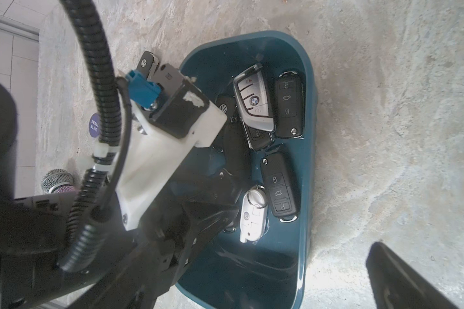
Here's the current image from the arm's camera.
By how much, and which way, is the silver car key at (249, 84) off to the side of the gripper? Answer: 1.5 centimetres to the left
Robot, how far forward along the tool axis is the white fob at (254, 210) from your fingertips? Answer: 12.1 centimetres
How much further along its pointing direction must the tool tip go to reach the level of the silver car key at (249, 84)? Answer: 17.9 centimetres
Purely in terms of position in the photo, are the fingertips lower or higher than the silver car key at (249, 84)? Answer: lower
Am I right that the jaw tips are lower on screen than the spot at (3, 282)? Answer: no
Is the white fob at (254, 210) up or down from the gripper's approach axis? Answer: down
